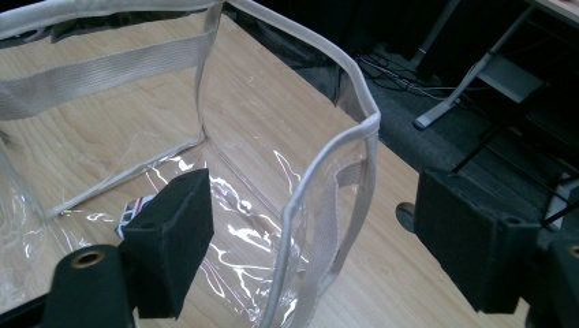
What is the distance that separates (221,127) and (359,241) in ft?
0.788

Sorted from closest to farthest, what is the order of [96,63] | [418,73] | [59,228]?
[96,63], [59,228], [418,73]

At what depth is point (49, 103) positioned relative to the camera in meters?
0.201

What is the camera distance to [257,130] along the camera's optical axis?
43.4cm

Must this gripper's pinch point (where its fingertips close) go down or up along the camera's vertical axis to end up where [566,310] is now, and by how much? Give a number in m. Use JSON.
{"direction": "down", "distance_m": 0.019}

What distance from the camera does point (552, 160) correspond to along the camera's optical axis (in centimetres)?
175.0

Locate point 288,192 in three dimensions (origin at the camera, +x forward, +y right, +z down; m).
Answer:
(0.382, 0.000, 0.036)

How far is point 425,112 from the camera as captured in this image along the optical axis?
174.9cm

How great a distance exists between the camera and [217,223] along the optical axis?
1.096ft

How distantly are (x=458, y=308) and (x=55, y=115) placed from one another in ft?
1.777

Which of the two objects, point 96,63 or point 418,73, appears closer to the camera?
point 96,63

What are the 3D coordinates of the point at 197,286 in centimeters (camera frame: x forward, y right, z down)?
(29.0, -9.0, 12.0)

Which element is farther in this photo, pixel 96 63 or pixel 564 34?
pixel 564 34

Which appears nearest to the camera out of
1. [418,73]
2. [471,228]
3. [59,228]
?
[471,228]

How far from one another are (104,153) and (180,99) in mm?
132

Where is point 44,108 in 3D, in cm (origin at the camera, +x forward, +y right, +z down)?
(19.7, -16.3, -3.7)

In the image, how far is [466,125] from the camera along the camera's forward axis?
69.84 inches

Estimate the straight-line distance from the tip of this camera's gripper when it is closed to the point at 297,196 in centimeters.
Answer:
2.4

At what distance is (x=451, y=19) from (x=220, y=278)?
1.945 metres

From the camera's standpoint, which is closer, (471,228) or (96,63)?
(471,228)

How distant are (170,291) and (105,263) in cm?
1.5

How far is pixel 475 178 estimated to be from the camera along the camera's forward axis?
1.497 meters

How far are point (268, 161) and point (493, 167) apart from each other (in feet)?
5.379

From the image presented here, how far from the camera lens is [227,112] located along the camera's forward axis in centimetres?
44.2

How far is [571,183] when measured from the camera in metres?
1.489

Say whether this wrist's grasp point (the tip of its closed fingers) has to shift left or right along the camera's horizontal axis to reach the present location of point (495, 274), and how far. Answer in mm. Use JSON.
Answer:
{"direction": "right", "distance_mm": 37}

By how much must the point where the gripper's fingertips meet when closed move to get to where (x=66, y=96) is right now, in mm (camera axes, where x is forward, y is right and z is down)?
(102, -171, -55)
